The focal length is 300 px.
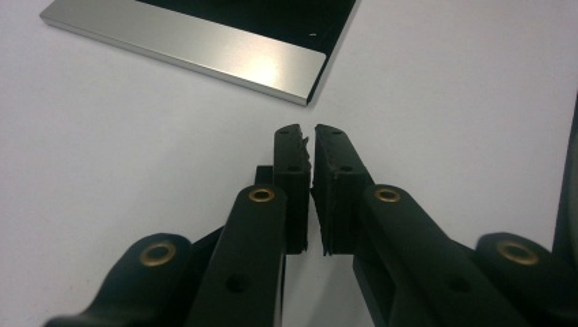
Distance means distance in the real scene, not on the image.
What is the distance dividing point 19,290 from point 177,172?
0.07 m

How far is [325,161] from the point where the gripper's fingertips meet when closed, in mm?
22

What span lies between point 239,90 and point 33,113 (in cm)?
9.9

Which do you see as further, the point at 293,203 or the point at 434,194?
the point at 434,194

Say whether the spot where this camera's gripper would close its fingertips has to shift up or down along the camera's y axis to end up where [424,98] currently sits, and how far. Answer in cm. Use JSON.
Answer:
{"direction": "up", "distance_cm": 2.6}

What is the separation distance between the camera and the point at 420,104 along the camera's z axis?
13.9cm

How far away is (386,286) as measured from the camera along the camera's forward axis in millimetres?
65

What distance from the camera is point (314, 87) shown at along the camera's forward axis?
13.6cm

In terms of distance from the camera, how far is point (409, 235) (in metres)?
0.06

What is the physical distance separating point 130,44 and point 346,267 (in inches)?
6.04

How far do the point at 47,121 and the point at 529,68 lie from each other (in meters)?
0.24

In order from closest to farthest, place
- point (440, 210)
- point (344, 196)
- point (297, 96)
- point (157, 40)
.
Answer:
point (344, 196) < point (440, 210) < point (297, 96) < point (157, 40)

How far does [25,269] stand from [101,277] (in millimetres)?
32

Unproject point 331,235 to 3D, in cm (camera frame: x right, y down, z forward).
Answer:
(1.2, 2.0, 8.4)

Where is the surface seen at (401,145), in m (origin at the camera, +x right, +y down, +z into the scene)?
(0.046, -0.008, 0.122)

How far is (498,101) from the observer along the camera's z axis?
0.14m

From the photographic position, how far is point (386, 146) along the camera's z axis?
0.12m

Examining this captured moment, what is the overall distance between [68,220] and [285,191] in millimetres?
95

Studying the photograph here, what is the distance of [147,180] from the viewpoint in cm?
12.2

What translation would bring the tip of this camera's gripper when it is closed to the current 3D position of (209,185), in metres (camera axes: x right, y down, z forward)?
(-0.035, 0.013, 0.005)

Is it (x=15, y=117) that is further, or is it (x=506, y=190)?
(x=15, y=117)

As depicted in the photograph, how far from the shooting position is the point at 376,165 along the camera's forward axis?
11.6 cm

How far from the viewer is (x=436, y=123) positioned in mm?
134

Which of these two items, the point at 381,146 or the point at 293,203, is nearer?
the point at 293,203

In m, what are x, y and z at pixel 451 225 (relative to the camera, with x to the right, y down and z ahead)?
(0.057, 0.022, 0.104)

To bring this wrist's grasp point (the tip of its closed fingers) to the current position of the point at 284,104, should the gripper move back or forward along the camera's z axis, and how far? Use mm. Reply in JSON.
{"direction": "forward", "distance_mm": 26}

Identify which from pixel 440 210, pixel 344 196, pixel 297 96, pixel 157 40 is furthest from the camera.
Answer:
pixel 157 40
